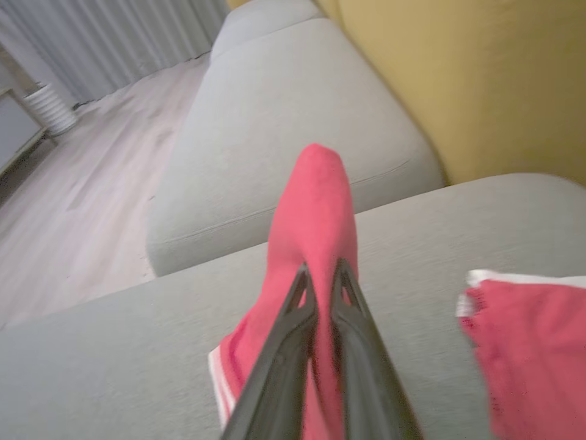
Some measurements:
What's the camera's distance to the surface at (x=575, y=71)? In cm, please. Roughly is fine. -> 33 cm
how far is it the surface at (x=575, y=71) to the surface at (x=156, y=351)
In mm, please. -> 575 mm
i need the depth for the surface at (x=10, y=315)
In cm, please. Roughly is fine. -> 118 cm
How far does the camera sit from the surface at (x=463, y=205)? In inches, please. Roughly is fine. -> 13 in
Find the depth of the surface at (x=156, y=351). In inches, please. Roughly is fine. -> 12 in
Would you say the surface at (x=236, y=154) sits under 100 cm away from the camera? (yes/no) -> yes
